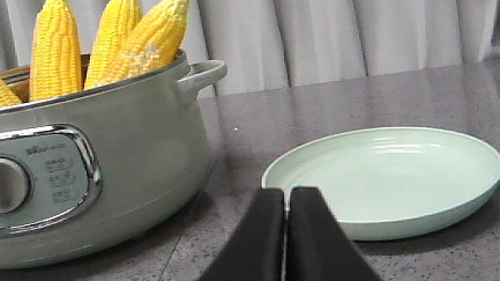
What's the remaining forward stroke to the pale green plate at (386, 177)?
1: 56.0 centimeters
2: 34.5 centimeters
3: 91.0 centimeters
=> 2
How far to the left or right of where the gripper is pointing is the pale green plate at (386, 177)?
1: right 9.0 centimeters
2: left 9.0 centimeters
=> 1
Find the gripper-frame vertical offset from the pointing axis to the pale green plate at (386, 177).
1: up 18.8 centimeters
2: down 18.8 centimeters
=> 2
